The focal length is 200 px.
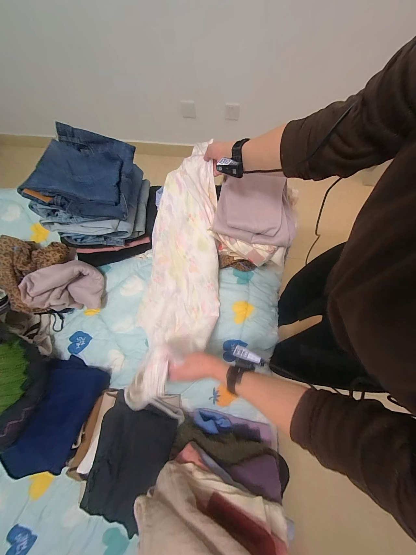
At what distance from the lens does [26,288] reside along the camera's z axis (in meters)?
0.626

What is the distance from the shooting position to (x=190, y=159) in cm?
65.6

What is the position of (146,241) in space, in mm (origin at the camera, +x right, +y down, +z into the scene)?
(-241, -142, 767)

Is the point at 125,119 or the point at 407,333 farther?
the point at 125,119

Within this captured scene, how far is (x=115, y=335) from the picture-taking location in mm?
726

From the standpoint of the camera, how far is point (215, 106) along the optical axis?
115.7 cm

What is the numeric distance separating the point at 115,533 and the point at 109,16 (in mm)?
1382

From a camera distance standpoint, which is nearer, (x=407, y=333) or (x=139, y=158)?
(x=407, y=333)

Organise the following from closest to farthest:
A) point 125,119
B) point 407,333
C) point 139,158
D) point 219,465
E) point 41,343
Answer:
point 407,333 → point 219,465 → point 41,343 → point 125,119 → point 139,158

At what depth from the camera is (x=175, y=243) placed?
2.279 ft

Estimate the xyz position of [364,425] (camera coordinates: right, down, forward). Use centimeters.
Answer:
(17.0, 16.0, 21.2)

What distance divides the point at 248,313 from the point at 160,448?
0.474 meters

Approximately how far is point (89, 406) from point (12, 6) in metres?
1.044

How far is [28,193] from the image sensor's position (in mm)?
537

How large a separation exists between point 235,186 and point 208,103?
930 millimetres

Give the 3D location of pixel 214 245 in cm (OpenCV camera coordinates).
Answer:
(2.3, -11.0, 67.8)

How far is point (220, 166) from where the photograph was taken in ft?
1.546

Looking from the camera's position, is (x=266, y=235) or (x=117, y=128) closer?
(x=266, y=235)

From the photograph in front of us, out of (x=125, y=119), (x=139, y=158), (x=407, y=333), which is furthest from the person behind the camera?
(x=139, y=158)

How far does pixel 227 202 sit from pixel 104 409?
725 millimetres

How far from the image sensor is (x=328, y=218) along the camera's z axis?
1.334 metres

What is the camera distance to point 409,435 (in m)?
0.176

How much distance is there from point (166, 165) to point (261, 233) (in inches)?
54.84
